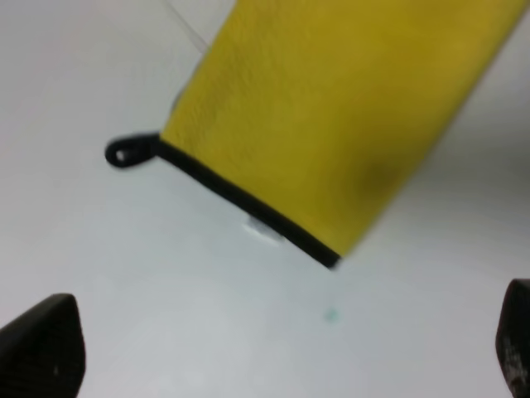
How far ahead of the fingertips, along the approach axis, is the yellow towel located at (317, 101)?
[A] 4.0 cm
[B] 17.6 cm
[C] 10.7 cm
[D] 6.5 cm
[B]
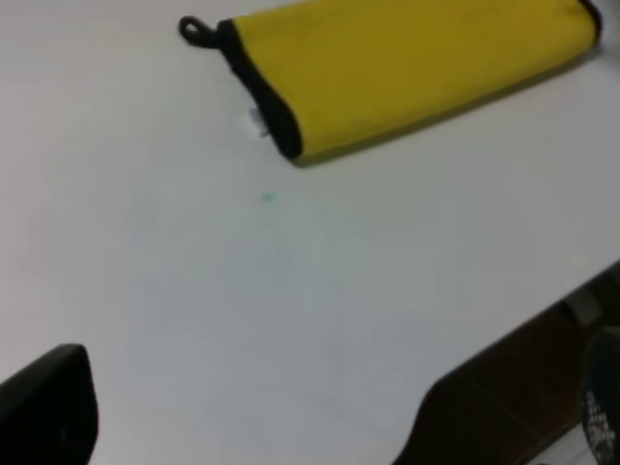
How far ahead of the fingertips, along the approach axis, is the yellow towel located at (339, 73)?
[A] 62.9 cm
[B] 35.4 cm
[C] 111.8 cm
[B]
